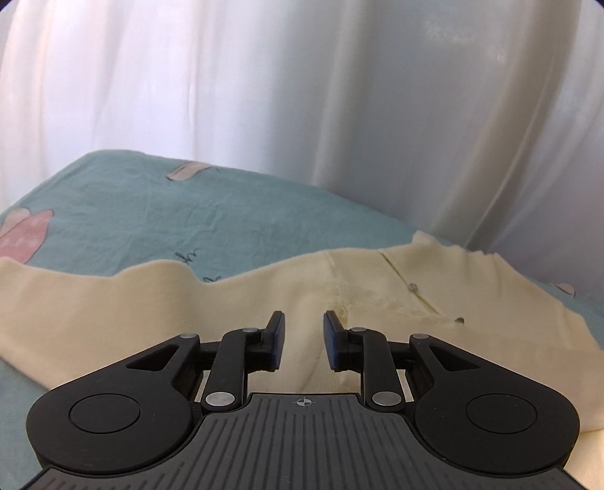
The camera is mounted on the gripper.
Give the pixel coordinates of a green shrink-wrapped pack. No green shrink-wrapped pack in this image.
Give the pixel coordinates of the teal bedsheet. <132, 211>
Of pixel <273, 259> and pixel <302, 151>, which lies nearer to the camera? Pixel <273, 259>.
How distant is pixel <216, 49> from pixel <88, 171>, in centimetres? 24.7 centimeters.
At which pixel can you see the small cardigan, and how far away, in centimetres? <264, 302>, 17.7 centimeters
